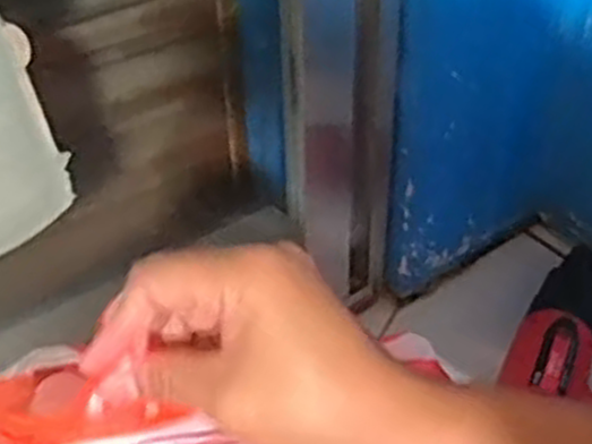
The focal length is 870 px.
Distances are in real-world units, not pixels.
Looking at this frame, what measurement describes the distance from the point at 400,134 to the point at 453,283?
0.196m

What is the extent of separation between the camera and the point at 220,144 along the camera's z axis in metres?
0.949

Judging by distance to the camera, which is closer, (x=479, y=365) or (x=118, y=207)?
(x=479, y=365)

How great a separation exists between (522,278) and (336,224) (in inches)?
7.97

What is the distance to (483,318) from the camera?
808 mm

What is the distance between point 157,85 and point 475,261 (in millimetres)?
357

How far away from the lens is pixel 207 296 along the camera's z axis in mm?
320

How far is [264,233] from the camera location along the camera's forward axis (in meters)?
0.898

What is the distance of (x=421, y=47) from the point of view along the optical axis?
2.139 feet

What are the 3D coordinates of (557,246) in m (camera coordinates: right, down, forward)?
(0.266, 0.025, 0.859)

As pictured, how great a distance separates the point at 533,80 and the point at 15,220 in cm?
41.9

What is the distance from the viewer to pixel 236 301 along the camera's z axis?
1.043ft

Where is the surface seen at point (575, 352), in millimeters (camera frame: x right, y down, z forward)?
(222, 105, 666)

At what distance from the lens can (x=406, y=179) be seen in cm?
73.2

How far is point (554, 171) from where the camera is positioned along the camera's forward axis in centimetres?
81.0

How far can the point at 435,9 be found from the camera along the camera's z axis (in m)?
0.632

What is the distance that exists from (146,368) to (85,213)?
61.7 centimetres

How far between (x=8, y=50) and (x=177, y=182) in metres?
0.462

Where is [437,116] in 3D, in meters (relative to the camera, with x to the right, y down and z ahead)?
(0.115, -0.086, 0.701)
